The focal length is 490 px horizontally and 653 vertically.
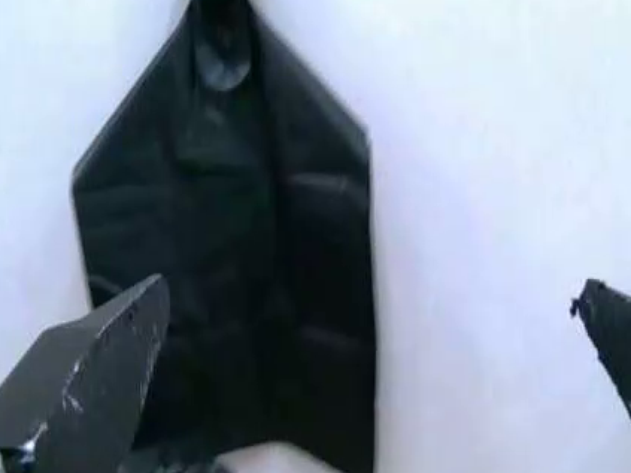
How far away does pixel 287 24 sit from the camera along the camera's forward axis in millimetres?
483

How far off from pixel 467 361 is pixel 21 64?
20.84 inches

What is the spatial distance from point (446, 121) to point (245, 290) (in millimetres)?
236

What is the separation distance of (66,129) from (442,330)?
1.422 feet

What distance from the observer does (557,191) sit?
47.8cm

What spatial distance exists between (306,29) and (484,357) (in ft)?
1.028

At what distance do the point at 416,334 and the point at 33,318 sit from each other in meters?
0.444

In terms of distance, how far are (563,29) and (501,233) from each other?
152mm

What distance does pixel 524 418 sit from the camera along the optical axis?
0.517 metres

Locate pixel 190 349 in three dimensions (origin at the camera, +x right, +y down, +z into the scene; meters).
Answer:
(-0.132, 0.090, 0.504)

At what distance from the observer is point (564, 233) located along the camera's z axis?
48.3 cm

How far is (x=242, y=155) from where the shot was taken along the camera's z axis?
18.42 inches

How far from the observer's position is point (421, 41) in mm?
471

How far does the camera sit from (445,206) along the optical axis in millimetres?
492

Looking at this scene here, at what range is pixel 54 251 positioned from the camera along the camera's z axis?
1.804 ft

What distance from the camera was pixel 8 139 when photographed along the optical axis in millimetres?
534

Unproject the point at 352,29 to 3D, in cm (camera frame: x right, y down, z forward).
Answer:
(3.6, -14.9, 47.6)

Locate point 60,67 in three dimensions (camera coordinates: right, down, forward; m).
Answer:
(-0.267, -0.131, 0.515)
